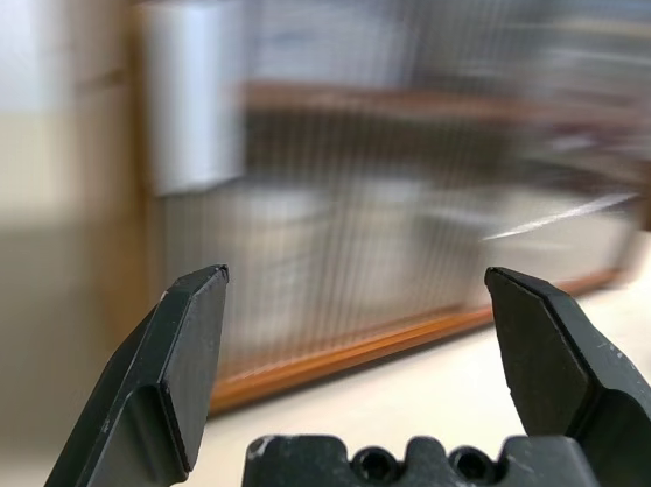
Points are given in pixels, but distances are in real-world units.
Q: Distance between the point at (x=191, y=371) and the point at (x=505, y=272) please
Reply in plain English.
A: Somewhere around 3 in.
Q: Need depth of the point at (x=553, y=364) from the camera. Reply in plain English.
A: Its depth is about 3 in.
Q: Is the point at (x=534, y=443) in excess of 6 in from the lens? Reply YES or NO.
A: NO
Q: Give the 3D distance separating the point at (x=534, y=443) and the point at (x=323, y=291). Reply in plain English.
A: About 6 in.
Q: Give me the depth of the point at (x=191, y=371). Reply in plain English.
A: Looks like 3 in.
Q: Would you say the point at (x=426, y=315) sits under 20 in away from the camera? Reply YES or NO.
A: YES
